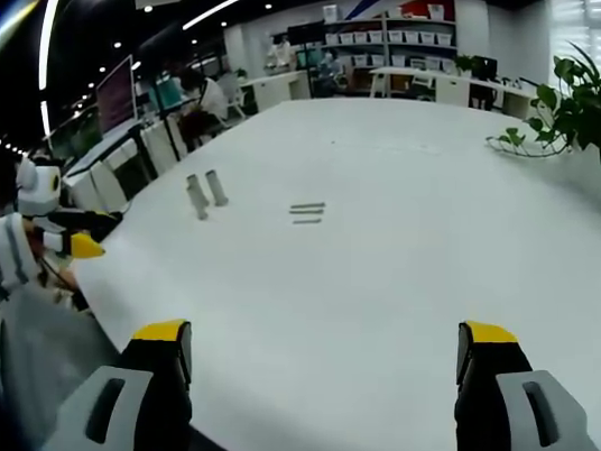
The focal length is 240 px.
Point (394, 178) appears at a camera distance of 15 in.
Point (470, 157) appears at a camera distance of 16 in.
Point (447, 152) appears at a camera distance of 17 in.
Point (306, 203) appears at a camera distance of 15 in.
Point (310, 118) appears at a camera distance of 31 in.
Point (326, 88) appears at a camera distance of 149 in.
